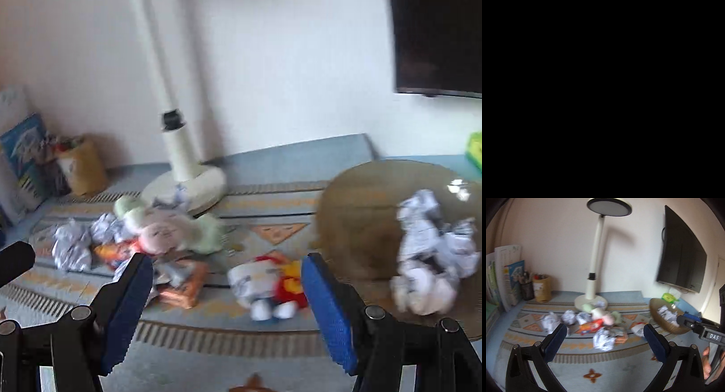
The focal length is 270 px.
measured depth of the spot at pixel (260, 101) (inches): 18.9
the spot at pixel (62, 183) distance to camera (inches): 22.5
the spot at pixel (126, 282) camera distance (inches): 3.5
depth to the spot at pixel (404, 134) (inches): 18.2
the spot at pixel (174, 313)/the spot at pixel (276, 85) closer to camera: spot at pixel (174, 313)
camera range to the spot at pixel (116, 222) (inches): 14.5
